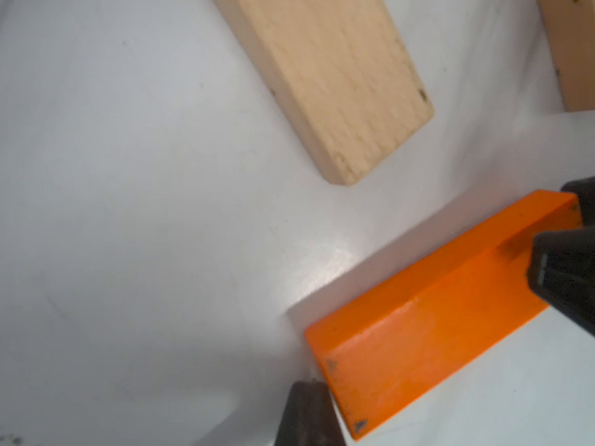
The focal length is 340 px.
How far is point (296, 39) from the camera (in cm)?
7.0
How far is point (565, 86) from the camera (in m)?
0.110
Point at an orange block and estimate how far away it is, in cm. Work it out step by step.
Location: (446, 308)
Endpoints: (428, 256), (484, 350)
Apparent size = √((484 - 428)² + (350 - 256)²) = 109 px
Physical size ≈ 3.0 cm
Distance from the camera = focal length × physical size / apparent size = 340 × 3.0 / 109 = 9.4 cm
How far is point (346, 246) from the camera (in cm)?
9.6
